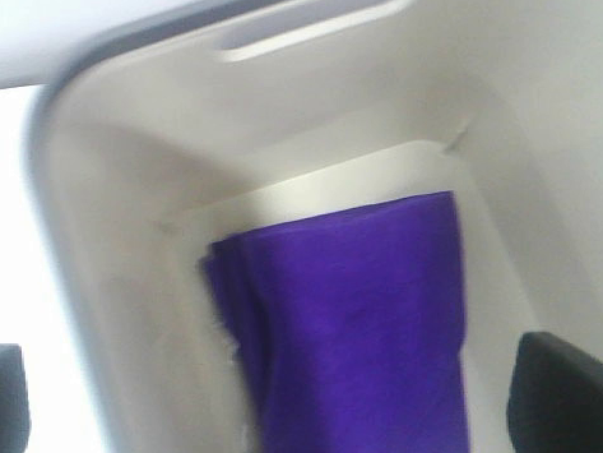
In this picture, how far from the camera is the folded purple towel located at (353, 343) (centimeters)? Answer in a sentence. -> The distance between the lens and the folded purple towel located at (353, 343) is 39.0cm.
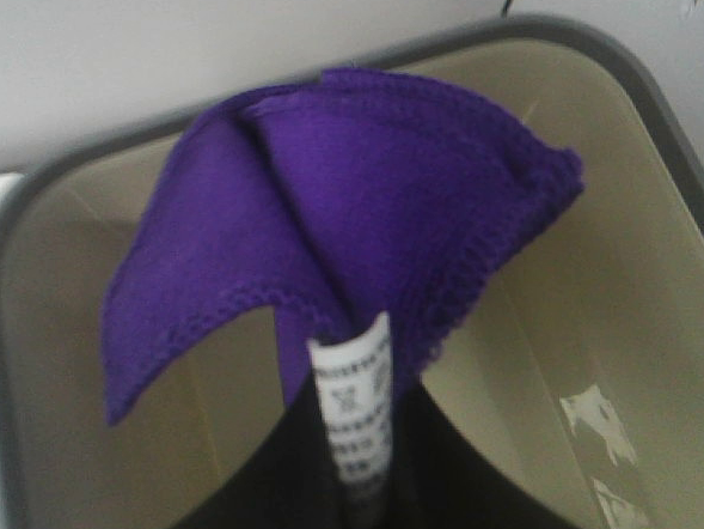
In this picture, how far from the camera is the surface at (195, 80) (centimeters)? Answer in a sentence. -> The distance between the lens and the surface at (195, 80) is 42.1cm.
